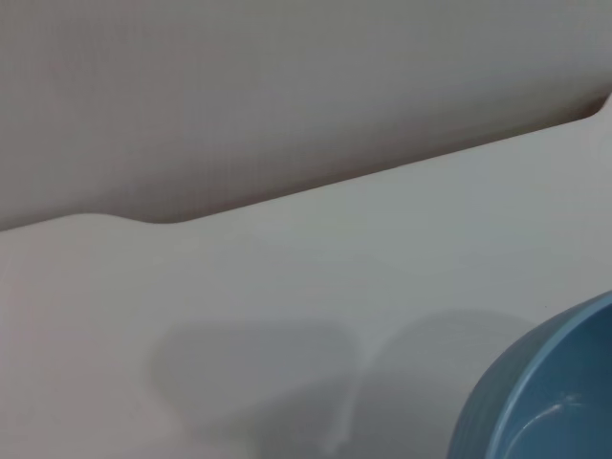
1. In this picture, how far from the camera is the spot at pixel (162,17)? [metres]
Close to 0.274m.
2. I want to know how far the spot at pixel (226,296) is from the camera. [metres]
Roughly 0.333m from the viewpoint.
3. What depth would a depth sensor at the camera report for the spot at pixel (473,97)? [metres]
Approximately 0.414m.
4. Relative to the camera, is the spot at pixel (255,354) nearer than the spot at pixel (512,216)? (yes/no)
Yes
5. Tell me the distance between the spot at pixel (473,97) and the spot at pixel (512,216). [metres]
It comes to 0.094m.
6. If I'm looking through this camera, how far away is the spot at pixel (221,89)? [metres]
The camera is 0.323m from the spot at pixel (221,89).
7. how far between the spot at pixel (226,296) and the spot at pixel (255,354)
[metres]
It's about 0.040m.
